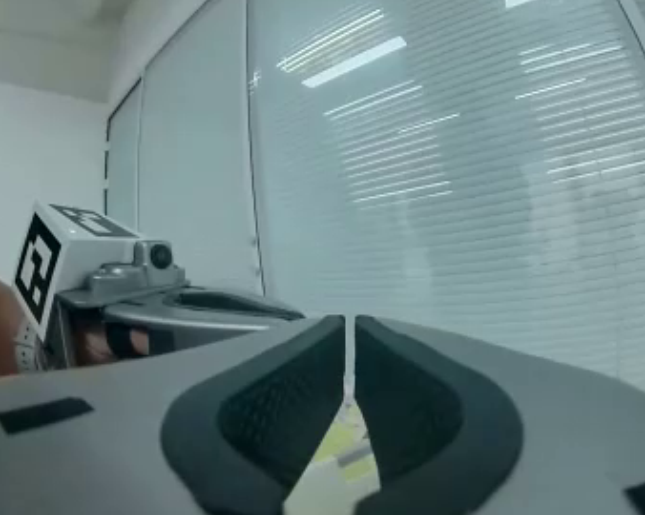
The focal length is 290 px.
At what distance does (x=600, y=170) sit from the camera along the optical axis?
1.297 ft

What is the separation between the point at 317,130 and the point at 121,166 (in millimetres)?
1905

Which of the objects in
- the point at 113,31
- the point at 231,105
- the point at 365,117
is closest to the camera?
the point at 365,117

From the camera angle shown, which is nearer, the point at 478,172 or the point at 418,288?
the point at 478,172

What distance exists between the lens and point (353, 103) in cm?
69.0

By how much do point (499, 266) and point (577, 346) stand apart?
9.61 inches

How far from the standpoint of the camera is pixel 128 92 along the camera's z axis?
1773 millimetres

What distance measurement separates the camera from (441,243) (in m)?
0.625

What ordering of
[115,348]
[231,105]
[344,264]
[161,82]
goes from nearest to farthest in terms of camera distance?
1. [115,348]
2. [344,264]
3. [231,105]
4. [161,82]

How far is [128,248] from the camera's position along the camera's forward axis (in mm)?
186

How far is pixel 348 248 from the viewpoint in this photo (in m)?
0.778

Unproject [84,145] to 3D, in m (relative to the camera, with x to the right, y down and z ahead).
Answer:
(-2.159, -0.844, 2.072)

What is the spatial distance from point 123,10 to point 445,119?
3486mm

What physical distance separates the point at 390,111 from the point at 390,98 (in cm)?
3.6

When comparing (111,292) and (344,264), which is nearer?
(111,292)

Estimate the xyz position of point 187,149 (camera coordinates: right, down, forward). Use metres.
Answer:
(-0.633, -0.466, 1.208)

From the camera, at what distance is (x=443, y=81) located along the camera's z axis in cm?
53.9

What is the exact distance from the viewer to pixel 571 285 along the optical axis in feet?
1.559

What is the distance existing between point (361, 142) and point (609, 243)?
612mm

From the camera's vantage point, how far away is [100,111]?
83.50 inches

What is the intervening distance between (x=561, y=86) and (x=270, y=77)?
877 mm

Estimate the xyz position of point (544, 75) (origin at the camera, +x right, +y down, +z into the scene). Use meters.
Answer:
(0.461, -0.345, 0.407)

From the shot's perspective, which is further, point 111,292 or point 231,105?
point 231,105
